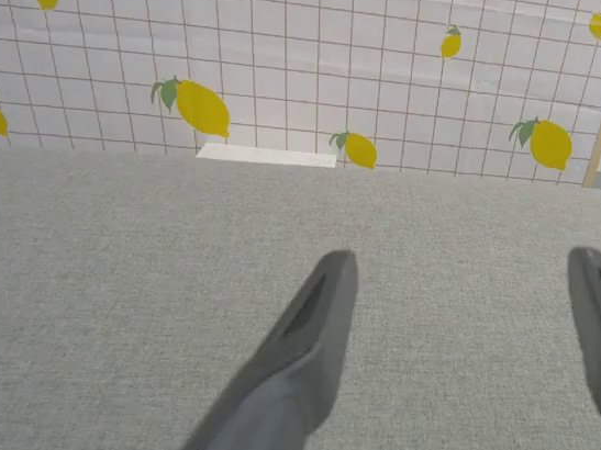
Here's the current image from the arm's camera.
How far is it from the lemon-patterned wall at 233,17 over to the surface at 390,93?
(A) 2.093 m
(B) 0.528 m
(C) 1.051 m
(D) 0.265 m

(D) 0.265 m

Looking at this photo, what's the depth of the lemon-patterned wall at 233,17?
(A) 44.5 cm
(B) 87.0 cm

(B) 87.0 cm

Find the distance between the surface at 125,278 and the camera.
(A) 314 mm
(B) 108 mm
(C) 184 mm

(A) 314 mm

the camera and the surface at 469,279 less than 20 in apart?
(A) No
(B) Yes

(B) Yes

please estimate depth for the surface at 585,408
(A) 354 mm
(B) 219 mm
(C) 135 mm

(B) 219 mm

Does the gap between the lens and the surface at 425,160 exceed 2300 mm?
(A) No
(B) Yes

(A) No

